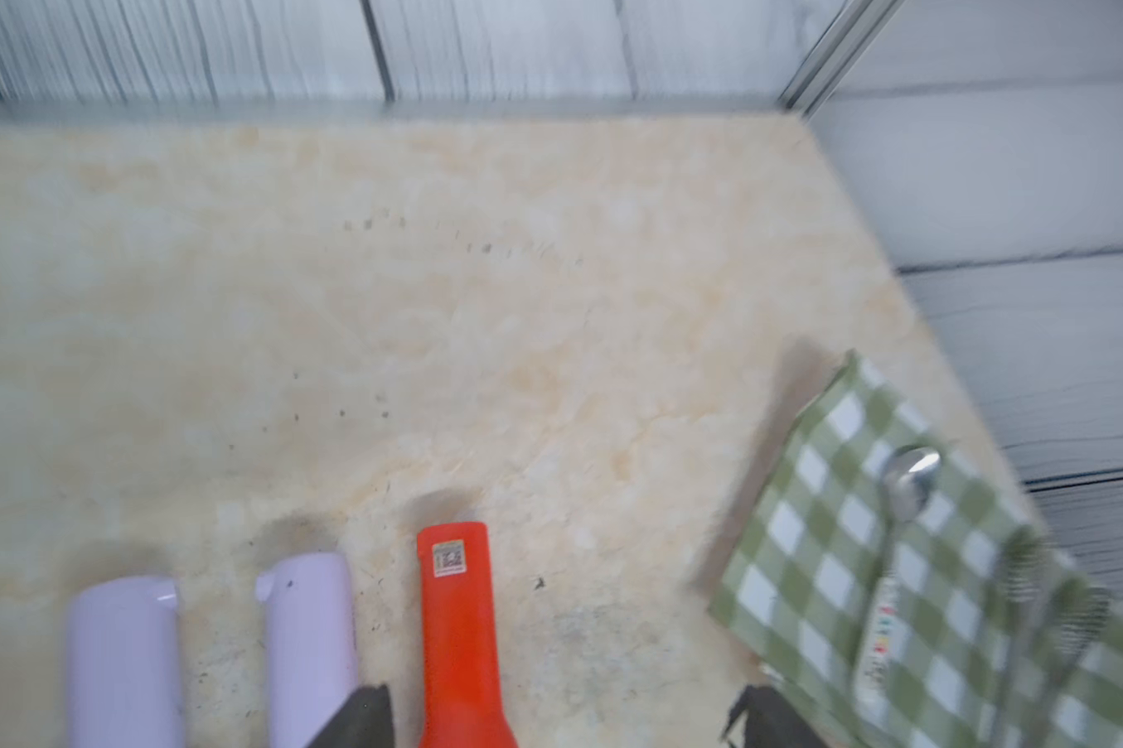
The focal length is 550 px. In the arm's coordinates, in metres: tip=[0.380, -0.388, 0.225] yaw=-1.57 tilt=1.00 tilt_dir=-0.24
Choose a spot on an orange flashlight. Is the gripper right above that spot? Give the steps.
Orange flashlight: pixel (458, 653)
Going straight down, the gripper lands at: (402, 704)
Gap right in the picture: about 0.019 m
Gap up in the picture: about 0.018 m
Picture right, in the arm's axes = (cos(yaw), sin(yaw)) = (cos(-1.57), sin(-1.57)) = (0.001, -1.000)
Picture up, in the arm's axes = (-sin(yaw), cos(yaw)) = (1.000, 0.001)
Move = gap right * picture right + gap up * picture up = 0.019 * (0.001, -1.000) + 0.018 * (1.000, 0.001) = (0.018, -0.019) m
Goal = tip + move = (0.380, -0.388) + (0.018, -0.019) = (0.398, -0.407) m
Length of the move = sqrt(0.018^2 + (-0.019)^2) = 0.026 m
Lined up (within 0.02 m)? 0.026 >= 0.02, so no
